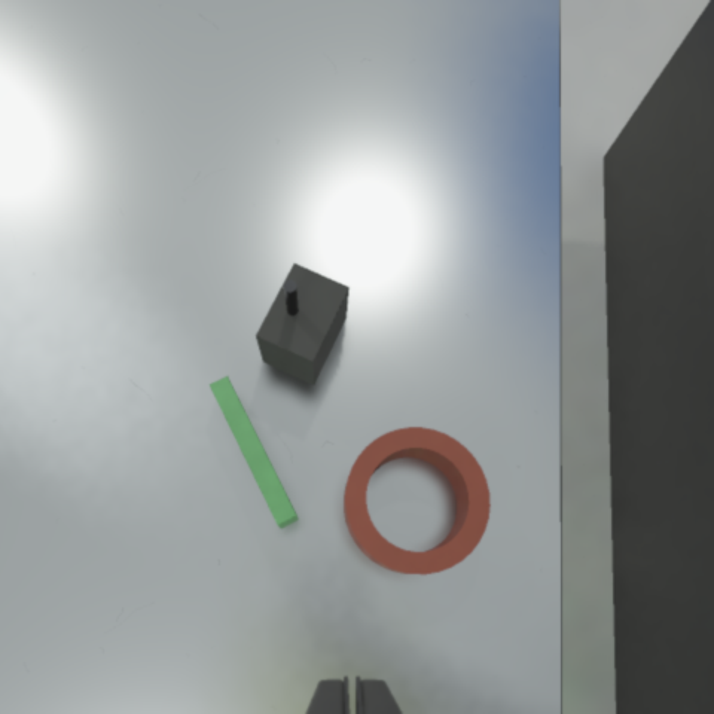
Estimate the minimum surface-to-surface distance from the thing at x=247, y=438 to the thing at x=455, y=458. 3.6 centimeters
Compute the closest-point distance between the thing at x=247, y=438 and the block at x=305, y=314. 3.3 centimeters
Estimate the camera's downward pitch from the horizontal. 73°
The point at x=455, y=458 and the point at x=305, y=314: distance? 15.8 centimeters
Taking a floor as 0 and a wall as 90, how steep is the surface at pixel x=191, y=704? 0°
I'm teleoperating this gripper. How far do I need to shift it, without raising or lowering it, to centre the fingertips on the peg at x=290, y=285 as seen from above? 21.0 centimeters
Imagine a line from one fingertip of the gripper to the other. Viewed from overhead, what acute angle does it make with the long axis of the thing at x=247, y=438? 62°
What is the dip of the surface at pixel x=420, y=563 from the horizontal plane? 0°
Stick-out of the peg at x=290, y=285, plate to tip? 4.7 centimeters
